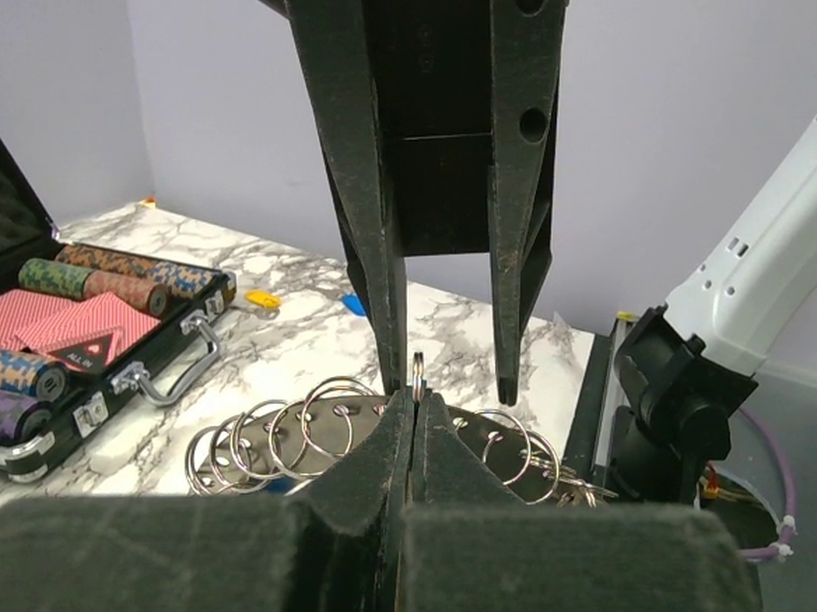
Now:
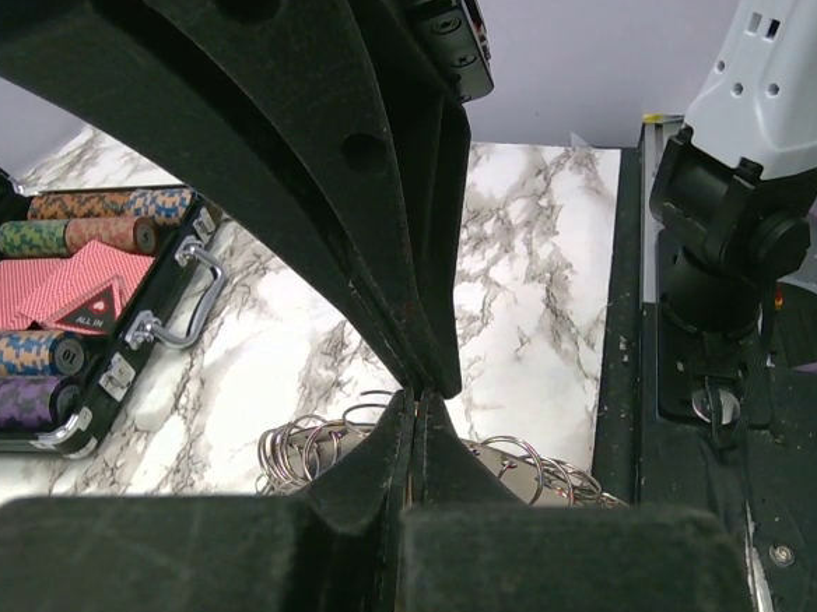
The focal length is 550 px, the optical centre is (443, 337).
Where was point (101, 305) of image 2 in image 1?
[96, 348]
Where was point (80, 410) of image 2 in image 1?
[46, 433]
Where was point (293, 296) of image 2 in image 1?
[277, 386]
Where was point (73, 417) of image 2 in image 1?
[37, 438]
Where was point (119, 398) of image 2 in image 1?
[84, 435]
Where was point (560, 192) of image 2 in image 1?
[536, 356]
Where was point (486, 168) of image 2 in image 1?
[475, 321]
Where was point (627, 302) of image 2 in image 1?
[580, 462]
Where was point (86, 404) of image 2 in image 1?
[53, 430]
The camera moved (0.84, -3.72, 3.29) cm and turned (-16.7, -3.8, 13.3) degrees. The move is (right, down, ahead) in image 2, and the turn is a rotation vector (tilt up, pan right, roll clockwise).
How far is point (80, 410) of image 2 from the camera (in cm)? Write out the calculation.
Same point in image 1: (46, 433)
Lens distortion: small
With the camera's turn undone = (46, 433) rotated by (16.7, 3.8, -13.3) degrees = (121, 351)
Shift in y = 351 − 410 = -59 px
Pixels from centre = 351 − 337 = 14 px
Depth = (focal length × move down − pixels from centre × move ahead) / shift = (550 × (-3.72) − 14 × 3.29) / (-59) = (-2046 − 46.06) / (-59) = -2092.06 / (-59) = 35.5 cm
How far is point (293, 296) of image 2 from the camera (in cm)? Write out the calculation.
Same point in image 1: (277, 386)
Lens distortion: small
With the camera's turn undone = (277, 386) rotated by (16.7, 3.8, -13.3) degrees = (312, 259)
Shift in y = 259 − 296 = -37 px
Pixels from centre = 259 − 337 = -78 px
Depth = (focal length × move down − pixels from centre × move ahead) / shift = (550 × (-3.72) − (-78) × 3.29) / (-37) = (-2046 − (-256.62)) / (-37) = -1789.38 / (-37) = 48.4 cm
